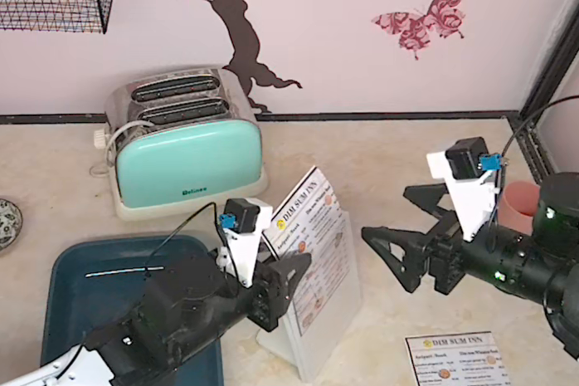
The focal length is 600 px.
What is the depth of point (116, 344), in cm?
58.6
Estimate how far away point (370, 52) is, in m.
1.180
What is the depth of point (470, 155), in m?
0.538
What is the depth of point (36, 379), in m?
0.519
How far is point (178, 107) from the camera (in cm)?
100.3
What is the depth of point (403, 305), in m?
0.959
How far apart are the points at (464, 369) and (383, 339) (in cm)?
12.2
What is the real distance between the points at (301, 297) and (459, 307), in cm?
32.3
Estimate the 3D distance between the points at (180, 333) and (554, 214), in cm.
35.2
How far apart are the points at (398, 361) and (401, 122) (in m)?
0.518
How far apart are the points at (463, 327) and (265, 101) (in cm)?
57.9
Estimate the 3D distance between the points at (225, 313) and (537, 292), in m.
0.300
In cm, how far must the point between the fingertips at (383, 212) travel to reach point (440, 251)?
10.5
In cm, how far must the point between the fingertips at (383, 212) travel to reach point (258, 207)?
14.0
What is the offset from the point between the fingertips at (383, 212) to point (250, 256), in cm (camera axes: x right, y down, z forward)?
-14.6, 4.8, -1.2
